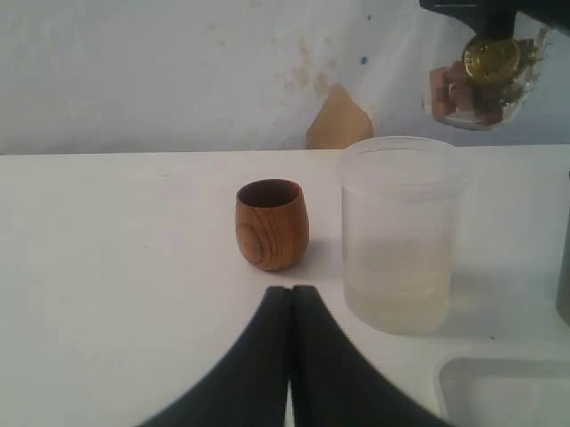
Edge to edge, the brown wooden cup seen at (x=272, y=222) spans 0.071 m.
